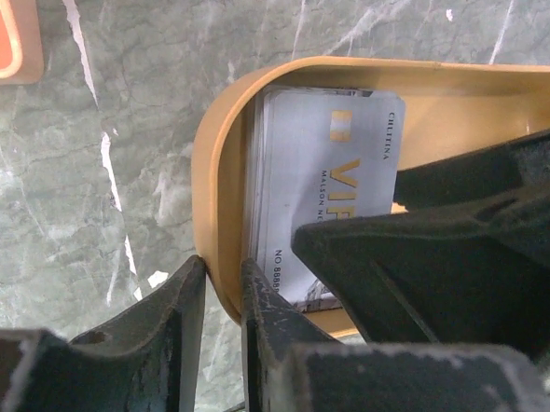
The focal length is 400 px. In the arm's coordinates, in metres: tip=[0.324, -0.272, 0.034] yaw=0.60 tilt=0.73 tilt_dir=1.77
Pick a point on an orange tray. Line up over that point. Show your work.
Orange tray: at (474, 104)
Going straight down, the gripper lands at: (222, 264)
Error right in the image ~ 0.137 m
Error up in the image ~ 0.061 m
Image right, in the arm's axes = (cos(yaw), sin(yaw)) = (cos(0.60), sin(0.60)) = (0.825, 0.565)
Image up, in the arm's axes = (-sin(yaw), cos(yaw)) = (-0.565, 0.825)
Move = error right * image right + error up * image up = 0.137 * (0.825, 0.565) + 0.061 * (-0.565, 0.825) = (0.079, 0.128) m
Target = tip + move = (0.324, -0.272) + (0.079, 0.128) = (0.403, -0.144) m
Length of the move = sqrt(0.079**2 + 0.128**2) = 0.150 m
Lined up to begin with (within 0.02 m)? 0.150 >= 0.02, so no
